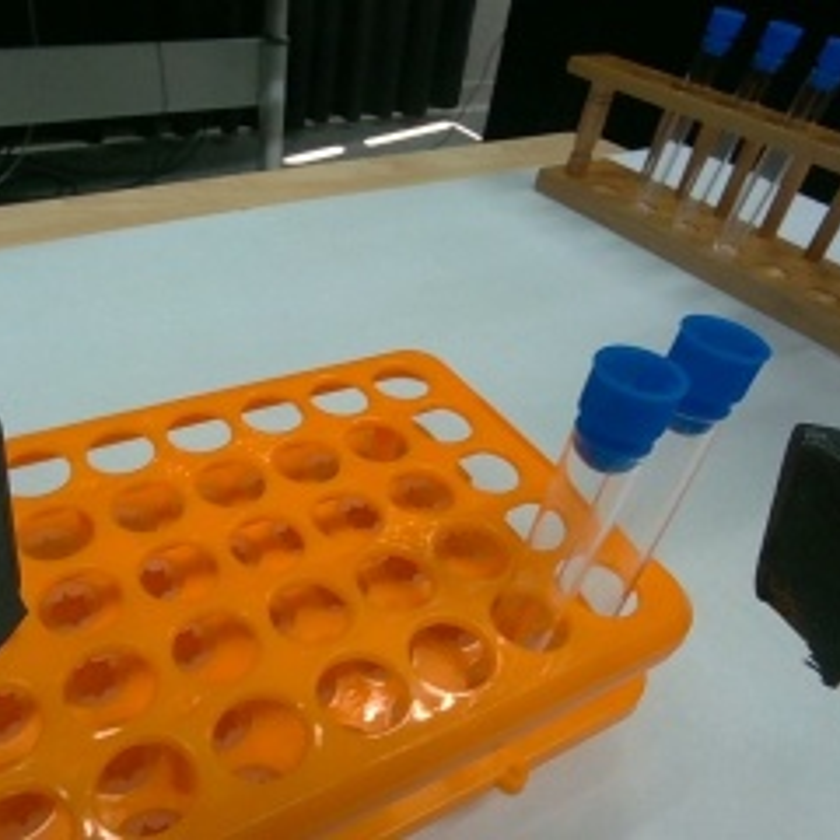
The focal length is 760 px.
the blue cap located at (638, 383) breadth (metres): 0.015
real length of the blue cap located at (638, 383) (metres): 0.023
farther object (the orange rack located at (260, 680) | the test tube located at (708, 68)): test tube
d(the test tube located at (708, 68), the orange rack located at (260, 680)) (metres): 0.434
